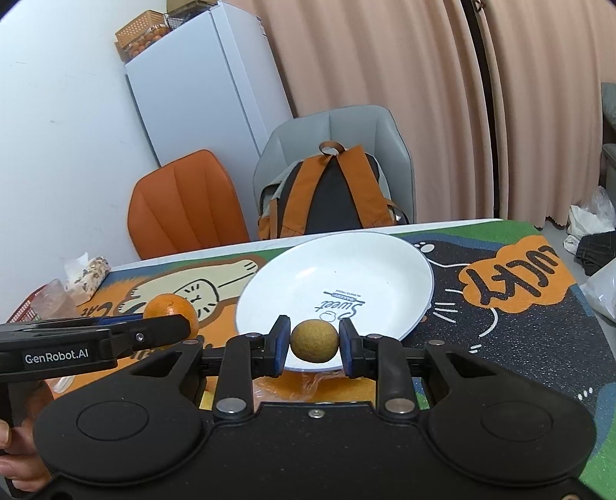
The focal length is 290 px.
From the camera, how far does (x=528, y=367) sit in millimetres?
181

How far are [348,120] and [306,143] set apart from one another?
5.62 inches

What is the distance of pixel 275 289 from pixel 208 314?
11.4 centimetres

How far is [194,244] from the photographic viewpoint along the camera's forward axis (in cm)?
110.0

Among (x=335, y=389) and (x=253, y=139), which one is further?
(x=253, y=139)

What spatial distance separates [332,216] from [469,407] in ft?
2.038

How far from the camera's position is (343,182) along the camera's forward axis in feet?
2.230

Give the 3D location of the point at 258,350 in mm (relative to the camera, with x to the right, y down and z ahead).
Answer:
(-21, 35, 100)

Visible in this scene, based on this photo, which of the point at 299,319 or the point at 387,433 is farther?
the point at 299,319

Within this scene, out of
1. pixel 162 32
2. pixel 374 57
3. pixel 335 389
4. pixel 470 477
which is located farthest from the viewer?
pixel 374 57

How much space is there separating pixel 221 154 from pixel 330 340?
109.6 centimetres

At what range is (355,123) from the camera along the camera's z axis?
730 mm

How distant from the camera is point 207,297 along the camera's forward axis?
0.406m

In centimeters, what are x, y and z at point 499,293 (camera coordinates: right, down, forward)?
(19.6, 4.2, 26.0)

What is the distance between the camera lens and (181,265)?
1.736 feet

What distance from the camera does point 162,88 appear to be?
90.8 centimetres

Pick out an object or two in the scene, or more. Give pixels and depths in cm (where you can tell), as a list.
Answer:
- orange (169, 306): 17.3 cm
- small round brown fruit (315, 340): 11.3 cm
- red basket (27, 308)
- white fridge (204, 115): 96.7 cm
- plate (347, 269): 35.2 cm

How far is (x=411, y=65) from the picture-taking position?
108.9 centimetres
